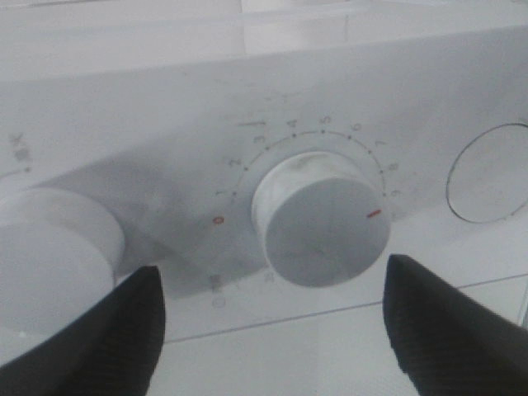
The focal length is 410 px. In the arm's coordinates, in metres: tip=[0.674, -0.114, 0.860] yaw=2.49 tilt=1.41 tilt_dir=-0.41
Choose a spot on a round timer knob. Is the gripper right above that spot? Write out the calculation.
Round timer knob: at (322, 219)
Where the gripper would land: (296, 285)
Gap right in the image ≈ -0.002 m
Gap up in the image ≈ 0.024 m
Image right, in the arm's axes = (cos(yaw), sin(yaw)) = (cos(2.49), sin(2.49)) = (-0.795, 0.606)
Image up, in the arm's axes = (-sin(yaw), cos(yaw)) = (-0.606, -0.795)
Move = gap right × image right + gap up × image up = -0.002 × (-0.795, 0.606) + 0.024 × (-0.606, -0.795) = (-0.013, -0.020) m
Target = tip + move = (0.674, -0.114) + (-0.013, -0.020) = (0.661, -0.134) m
Length of the move = √((-0.013)² + (-0.020)²) = 0.024 m
Lined up (within 0.02 m)? 0.024 ≥ 0.02, so no
